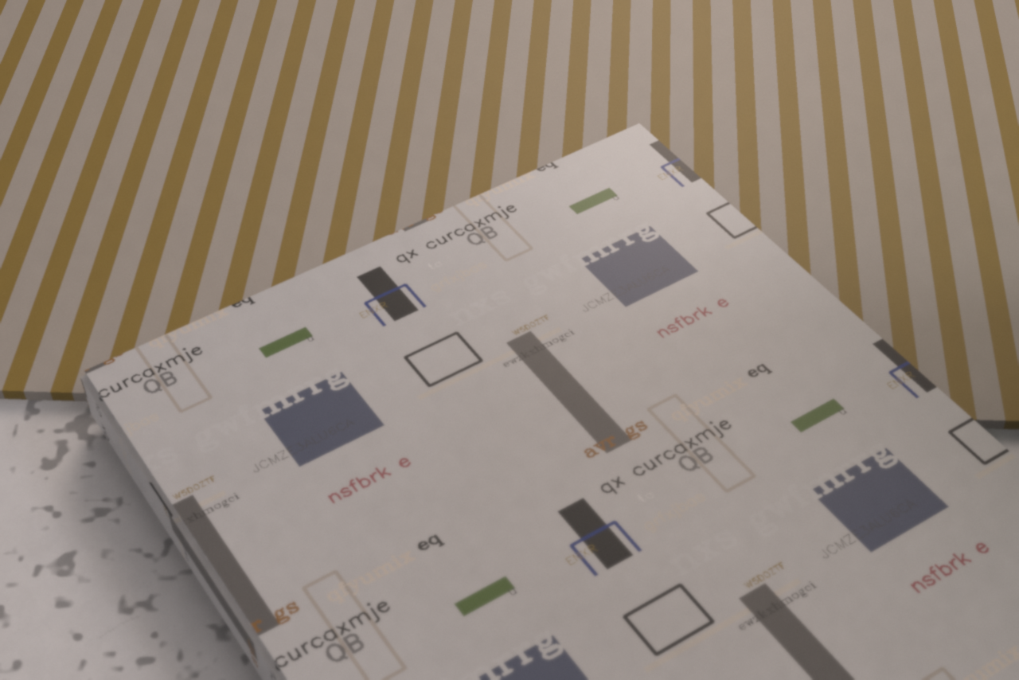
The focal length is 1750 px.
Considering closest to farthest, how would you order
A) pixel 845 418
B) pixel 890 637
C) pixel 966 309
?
pixel 890 637, pixel 845 418, pixel 966 309

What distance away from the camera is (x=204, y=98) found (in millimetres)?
370

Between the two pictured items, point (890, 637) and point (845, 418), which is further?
point (845, 418)

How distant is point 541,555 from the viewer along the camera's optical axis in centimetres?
27.1

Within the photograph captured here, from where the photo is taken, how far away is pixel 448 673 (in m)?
0.26

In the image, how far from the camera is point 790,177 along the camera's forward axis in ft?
1.14

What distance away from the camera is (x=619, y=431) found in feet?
0.94

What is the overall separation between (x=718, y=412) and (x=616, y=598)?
0.04 meters

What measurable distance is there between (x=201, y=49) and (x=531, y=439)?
0.469 ft

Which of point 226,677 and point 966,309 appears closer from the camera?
point 226,677

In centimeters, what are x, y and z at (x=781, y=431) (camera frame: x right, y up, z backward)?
(4.4, -1.5, -28.7)

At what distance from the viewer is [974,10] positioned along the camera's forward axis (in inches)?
15.10

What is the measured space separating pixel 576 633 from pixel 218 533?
0.06 metres

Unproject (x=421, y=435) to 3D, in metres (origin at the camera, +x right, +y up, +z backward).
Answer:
(-0.014, -0.016, -0.289)

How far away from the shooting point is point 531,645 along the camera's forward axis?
25.9 centimetres

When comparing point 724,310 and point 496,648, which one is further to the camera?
point 724,310

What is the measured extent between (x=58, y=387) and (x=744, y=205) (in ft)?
0.44

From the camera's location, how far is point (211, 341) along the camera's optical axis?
12.01 inches

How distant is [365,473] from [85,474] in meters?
0.05

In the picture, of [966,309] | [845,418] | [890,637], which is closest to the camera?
[890,637]

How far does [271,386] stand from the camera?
297mm

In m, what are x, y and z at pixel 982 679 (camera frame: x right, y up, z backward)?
(0.068, -0.049, -0.253)

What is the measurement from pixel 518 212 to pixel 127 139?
0.09 metres
